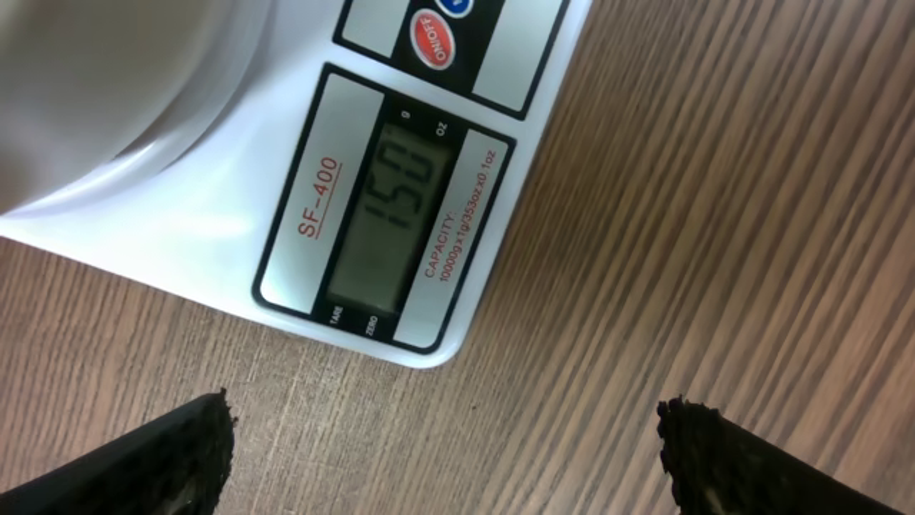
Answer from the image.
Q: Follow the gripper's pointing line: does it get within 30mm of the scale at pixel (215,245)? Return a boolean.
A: false
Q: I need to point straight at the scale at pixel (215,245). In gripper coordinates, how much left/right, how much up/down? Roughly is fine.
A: 65mm left / 21mm up
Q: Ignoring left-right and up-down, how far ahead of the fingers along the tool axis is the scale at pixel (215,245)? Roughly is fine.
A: 43mm
